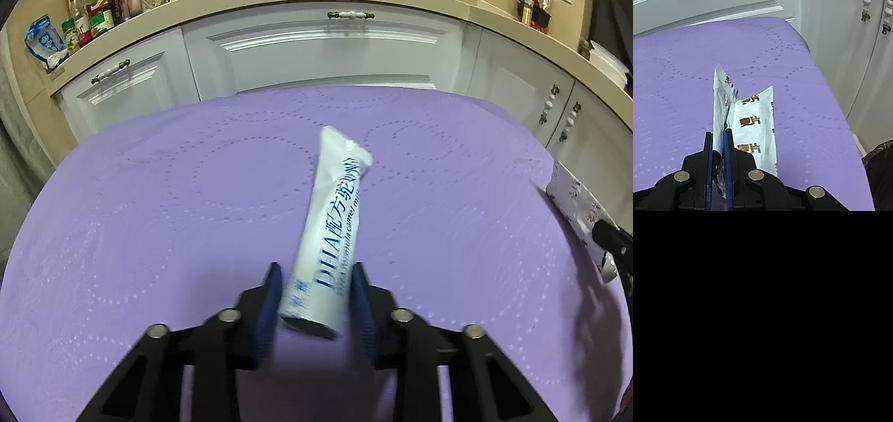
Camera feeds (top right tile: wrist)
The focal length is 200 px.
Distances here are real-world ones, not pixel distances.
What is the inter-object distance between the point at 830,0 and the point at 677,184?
2.274ft

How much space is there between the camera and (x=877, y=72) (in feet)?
1.651

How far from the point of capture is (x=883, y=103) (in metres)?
0.512

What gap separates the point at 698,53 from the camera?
0.855 feet

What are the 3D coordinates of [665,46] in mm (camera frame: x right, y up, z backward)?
(-157, 97, -283)

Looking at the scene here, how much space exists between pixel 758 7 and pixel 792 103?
633 mm

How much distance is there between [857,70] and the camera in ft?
1.943

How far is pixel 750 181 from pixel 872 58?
568 mm

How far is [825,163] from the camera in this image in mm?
154

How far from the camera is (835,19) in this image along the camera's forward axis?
0.598 metres

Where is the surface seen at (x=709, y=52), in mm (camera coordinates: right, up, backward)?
(-73, 74, -260)

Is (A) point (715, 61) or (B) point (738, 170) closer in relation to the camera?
(B) point (738, 170)

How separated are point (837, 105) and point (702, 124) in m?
0.138

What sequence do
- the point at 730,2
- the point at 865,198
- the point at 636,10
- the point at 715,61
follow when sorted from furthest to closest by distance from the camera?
the point at 730,2 → the point at 636,10 → the point at 715,61 → the point at 865,198

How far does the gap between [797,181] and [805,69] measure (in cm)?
13.8

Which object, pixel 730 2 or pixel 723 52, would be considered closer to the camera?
pixel 723 52

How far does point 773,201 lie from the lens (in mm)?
66

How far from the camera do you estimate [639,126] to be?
0.177 m

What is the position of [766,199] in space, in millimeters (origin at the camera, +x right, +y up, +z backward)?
(3, -35, -67)

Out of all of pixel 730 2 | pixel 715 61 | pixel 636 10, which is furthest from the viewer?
pixel 730 2

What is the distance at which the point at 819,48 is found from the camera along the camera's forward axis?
2.513 ft

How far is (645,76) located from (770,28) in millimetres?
211

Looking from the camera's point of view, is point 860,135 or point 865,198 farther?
point 860,135
